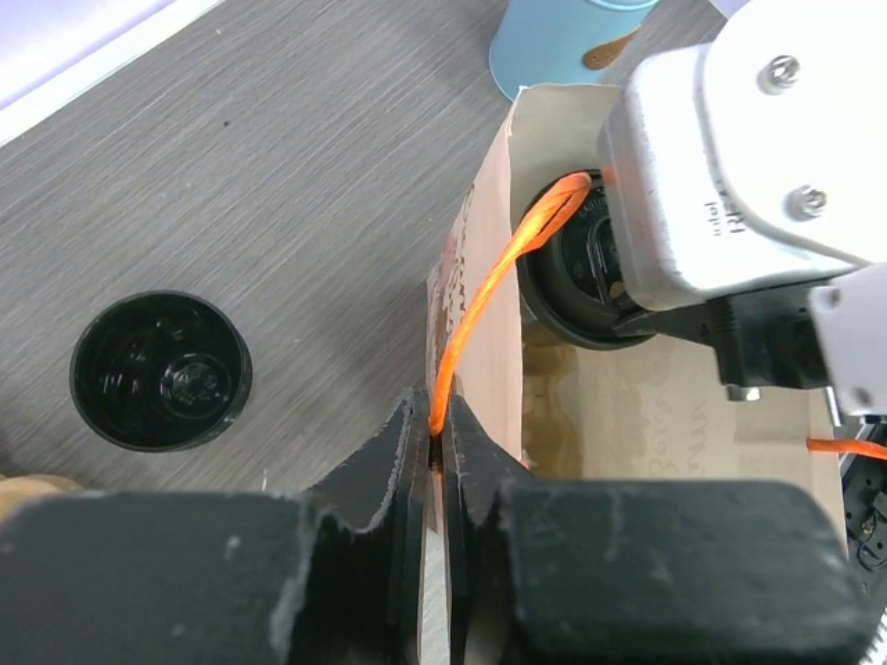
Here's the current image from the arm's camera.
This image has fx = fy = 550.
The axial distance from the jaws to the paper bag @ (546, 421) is 139 mm.
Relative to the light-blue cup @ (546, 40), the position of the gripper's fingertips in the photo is lower.
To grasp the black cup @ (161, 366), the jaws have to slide left.
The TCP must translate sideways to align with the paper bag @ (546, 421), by 85 mm right.
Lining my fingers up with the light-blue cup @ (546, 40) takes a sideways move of 90 mm right.
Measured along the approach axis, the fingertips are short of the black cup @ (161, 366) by 140 mm.
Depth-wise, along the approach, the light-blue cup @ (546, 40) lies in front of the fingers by 385 mm.
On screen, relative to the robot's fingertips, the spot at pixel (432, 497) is lower.
